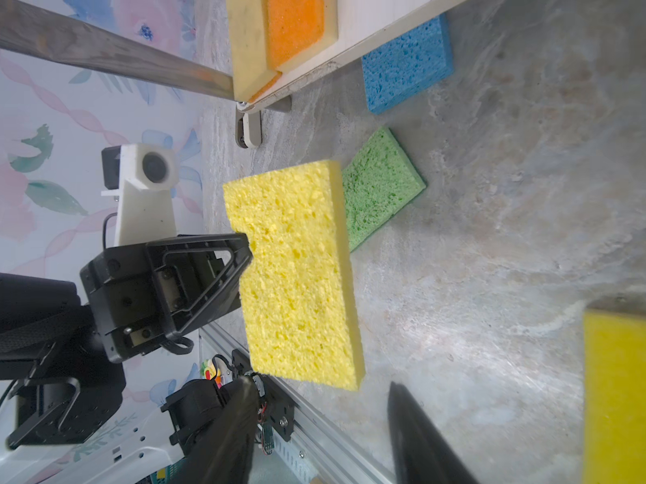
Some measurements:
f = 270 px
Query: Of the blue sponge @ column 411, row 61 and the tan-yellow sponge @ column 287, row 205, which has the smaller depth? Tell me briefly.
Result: Closer: the tan-yellow sponge
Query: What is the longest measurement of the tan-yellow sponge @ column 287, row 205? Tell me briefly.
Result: 12 centimeters, roughly.
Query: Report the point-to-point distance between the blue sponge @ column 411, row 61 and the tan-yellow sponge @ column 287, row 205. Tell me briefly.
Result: Approximately 17 centimeters.
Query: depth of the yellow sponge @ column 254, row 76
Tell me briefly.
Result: Roughly 28 centimeters.
